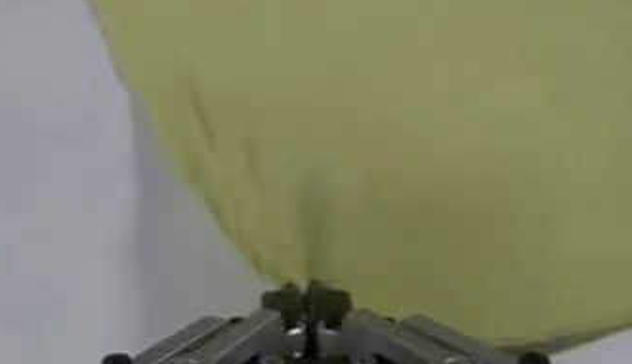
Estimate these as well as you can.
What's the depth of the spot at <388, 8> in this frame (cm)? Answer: 53.1 cm
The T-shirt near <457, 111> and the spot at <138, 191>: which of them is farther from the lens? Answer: the T-shirt near <457, 111>
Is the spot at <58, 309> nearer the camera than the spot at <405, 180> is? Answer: yes
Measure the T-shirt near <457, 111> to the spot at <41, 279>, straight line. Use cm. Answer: 27.8 cm
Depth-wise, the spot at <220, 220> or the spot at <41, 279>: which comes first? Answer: the spot at <41, 279>
